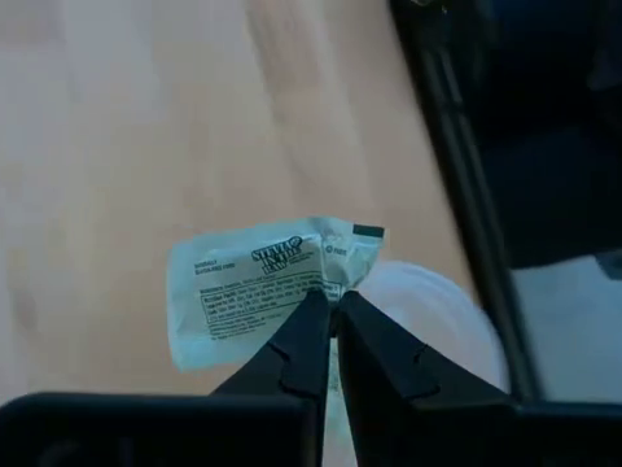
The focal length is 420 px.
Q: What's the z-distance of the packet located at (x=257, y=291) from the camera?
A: 0.108 m.
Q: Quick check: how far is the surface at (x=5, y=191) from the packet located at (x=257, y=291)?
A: 0.146 m.
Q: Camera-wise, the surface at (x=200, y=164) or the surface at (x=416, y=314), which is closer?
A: The surface at (x=200, y=164).
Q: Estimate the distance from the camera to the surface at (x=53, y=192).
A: 0.186 m.
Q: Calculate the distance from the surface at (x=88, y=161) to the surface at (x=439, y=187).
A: 0.198 m.
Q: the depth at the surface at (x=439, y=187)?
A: 0.264 m.
